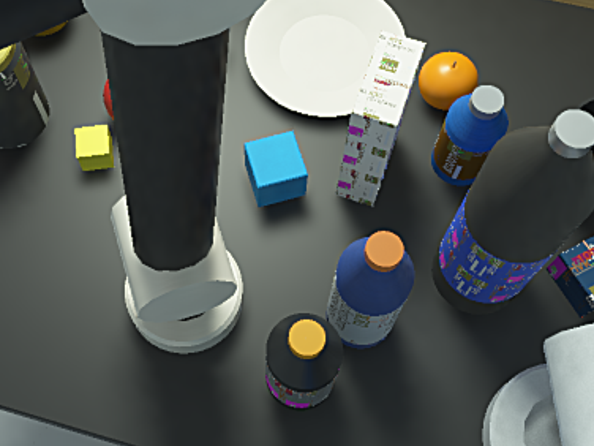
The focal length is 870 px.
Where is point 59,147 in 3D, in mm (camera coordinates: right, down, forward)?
(-263, -83, 939)

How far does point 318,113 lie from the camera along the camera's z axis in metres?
0.945

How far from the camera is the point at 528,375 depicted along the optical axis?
831mm

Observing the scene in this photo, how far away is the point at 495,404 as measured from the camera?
2.702 ft

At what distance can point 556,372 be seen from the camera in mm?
680

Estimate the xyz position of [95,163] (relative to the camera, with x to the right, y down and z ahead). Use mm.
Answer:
(-217, -64, 918)

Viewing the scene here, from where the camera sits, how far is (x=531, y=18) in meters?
1.022

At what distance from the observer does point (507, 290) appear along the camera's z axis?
0.815 m

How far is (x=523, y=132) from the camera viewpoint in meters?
0.678

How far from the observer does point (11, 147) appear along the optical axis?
0.929 m

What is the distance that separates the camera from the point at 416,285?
0.896m
